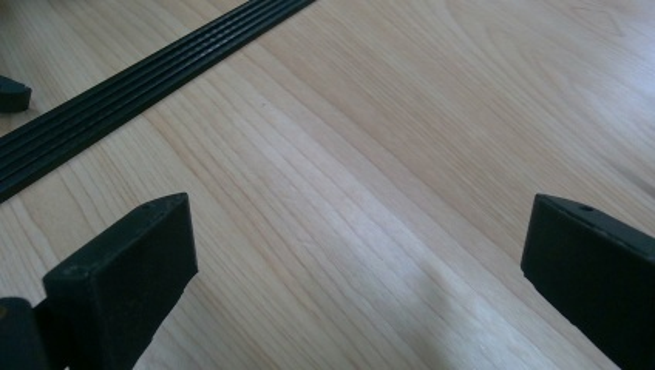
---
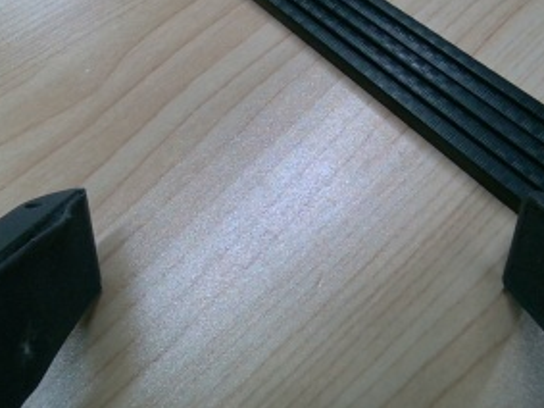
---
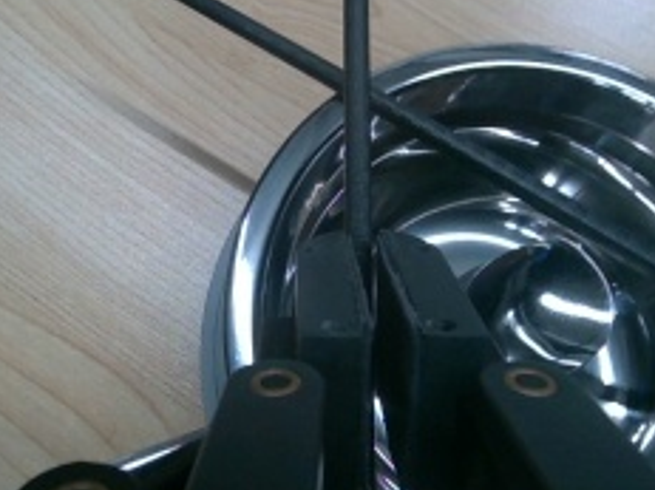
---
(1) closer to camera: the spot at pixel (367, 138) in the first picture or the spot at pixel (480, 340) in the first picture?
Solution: the spot at pixel (480, 340) in the first picture
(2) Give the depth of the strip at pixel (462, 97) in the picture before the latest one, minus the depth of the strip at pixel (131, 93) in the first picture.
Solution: -0.063 metres
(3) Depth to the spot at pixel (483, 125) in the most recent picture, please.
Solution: 0.161 metres
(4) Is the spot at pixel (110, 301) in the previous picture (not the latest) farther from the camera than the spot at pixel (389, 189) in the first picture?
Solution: no
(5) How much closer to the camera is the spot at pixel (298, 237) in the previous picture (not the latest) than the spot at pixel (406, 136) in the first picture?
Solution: 0.065 metres
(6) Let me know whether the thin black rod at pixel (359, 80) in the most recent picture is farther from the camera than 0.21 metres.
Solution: no
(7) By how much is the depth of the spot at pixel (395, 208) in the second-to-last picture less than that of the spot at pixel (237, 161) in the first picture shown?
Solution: 0.058 metres
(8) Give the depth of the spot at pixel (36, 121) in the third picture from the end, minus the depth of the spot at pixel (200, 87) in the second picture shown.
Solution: 0.050 metres
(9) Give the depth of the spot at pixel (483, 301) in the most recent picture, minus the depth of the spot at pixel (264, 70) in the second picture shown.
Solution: 0.042 metres
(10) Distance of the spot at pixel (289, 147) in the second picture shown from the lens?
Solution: 0.108 metres
